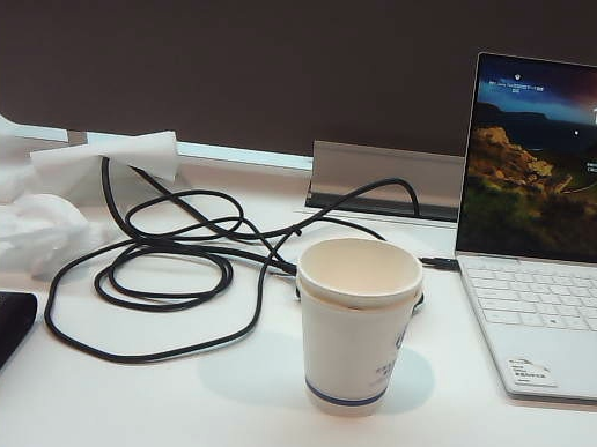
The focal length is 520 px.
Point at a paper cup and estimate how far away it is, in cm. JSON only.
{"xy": [358, 325], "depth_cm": 28.4}
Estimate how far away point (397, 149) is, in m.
0.715
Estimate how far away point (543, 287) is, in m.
0.493
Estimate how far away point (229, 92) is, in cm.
67.9
